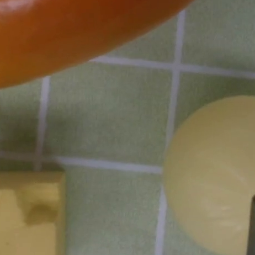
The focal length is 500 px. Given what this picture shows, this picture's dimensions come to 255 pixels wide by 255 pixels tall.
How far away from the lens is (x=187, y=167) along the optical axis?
160 mm

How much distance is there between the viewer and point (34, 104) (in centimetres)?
18.8

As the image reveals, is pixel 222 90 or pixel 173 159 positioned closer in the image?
pixel 173 159

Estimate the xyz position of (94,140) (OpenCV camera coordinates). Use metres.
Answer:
(-0.012, 0.005, 0.189)

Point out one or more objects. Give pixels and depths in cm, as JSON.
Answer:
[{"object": "bun", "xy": [237, 168], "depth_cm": 15.5}]

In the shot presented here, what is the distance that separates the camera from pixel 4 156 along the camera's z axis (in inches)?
7.38

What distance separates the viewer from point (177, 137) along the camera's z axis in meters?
0.166

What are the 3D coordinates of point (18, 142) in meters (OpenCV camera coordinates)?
(-0.041, 0.006, 0.188)

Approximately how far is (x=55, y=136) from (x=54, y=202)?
35 millimetres

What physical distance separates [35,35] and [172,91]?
0.066 m

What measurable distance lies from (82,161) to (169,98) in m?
0.041

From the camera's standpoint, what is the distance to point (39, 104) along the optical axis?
188 millimetres

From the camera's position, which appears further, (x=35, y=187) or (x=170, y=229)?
(x=170, y=229)

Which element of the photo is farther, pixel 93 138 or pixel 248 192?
pixel 93 138

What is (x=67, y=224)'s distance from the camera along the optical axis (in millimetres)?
189

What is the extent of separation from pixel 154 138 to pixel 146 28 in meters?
0.049

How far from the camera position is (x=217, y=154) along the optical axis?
15.6 centimetres

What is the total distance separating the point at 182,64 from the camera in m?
0.189
